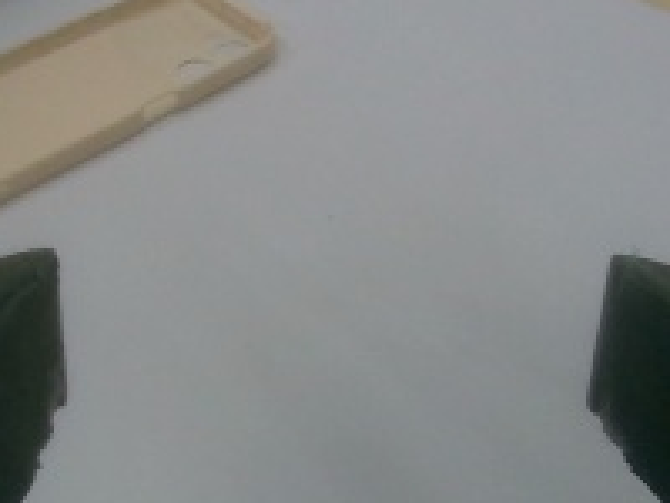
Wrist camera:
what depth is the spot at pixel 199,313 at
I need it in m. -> 0.244 m
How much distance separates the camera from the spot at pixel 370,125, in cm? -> 30.8 cm
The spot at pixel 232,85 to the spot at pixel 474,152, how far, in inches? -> 4.3 in
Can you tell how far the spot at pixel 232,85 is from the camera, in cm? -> 32.4 cm
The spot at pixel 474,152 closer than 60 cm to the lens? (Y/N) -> Y
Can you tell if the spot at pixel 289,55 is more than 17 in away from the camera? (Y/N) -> N
